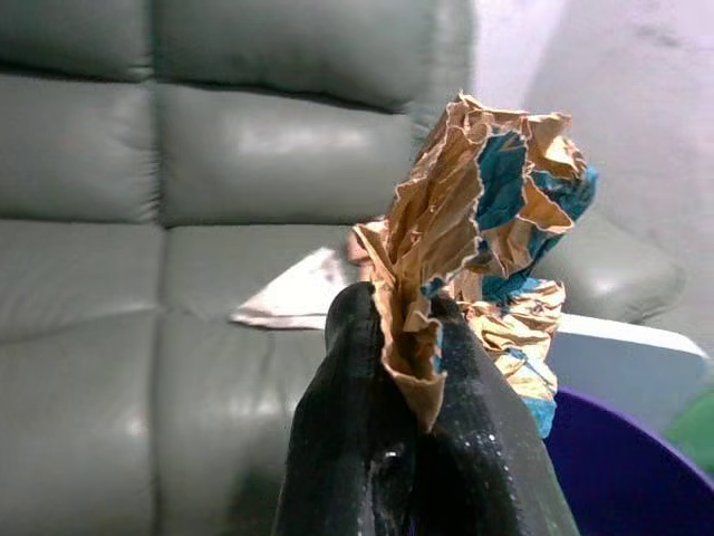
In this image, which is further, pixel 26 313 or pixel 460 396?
pixel 26 313

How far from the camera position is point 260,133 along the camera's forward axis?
854mm

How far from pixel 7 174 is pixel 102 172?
0.523 feet

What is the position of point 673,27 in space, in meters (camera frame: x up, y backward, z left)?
(0.557, -1.009, -0.705)

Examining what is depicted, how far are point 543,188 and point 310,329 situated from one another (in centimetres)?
56.8

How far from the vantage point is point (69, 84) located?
2.680 feet

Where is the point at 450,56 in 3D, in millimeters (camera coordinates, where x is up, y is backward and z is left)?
(492, -1017, -203)

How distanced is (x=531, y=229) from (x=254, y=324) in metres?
0.573

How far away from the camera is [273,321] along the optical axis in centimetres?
64.9

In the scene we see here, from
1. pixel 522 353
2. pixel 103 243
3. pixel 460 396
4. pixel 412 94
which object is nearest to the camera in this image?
pixel 460 396

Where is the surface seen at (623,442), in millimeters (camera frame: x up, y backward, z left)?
(-151, -402, -234)

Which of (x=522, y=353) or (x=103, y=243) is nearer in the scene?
(x=522, y=353)

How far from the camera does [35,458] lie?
1.450 ft

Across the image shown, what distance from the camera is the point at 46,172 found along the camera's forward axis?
806 mm

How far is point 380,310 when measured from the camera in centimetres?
7.5

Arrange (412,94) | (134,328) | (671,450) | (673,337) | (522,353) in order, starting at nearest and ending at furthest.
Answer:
(522,353) < (671,450) < (673,337) < (134,328) < (412,94)

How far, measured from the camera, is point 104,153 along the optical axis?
0.818 meters

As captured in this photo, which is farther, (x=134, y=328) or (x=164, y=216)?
(x=164, y=216)

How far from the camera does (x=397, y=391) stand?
0.063 meters

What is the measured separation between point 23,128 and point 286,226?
19.43 inches

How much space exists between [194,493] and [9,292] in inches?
15.44

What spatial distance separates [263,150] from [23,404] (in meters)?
0.557

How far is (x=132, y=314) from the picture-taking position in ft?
2.011
